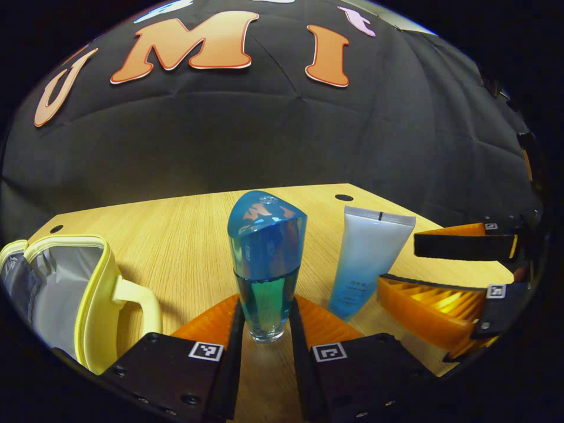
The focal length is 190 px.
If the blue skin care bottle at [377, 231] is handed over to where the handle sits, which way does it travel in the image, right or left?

Left.

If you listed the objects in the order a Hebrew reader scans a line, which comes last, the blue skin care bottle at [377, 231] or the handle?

The handle.

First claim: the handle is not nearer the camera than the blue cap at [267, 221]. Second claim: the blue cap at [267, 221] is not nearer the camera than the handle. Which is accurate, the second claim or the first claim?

The first claim.

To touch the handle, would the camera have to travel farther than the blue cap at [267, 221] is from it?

Yes.

